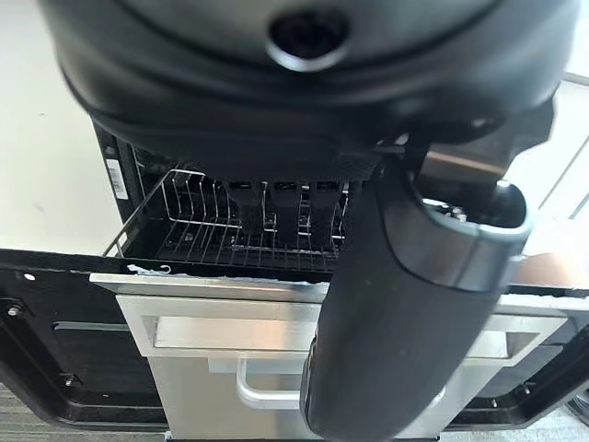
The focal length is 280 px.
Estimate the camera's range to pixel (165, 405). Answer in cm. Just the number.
23.4
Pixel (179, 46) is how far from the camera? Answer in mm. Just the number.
46
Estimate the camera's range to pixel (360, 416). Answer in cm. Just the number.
8.3
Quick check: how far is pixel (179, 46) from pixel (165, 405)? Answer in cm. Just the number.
27.6
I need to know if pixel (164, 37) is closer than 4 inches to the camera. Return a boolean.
True
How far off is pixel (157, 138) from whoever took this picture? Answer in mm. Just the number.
59
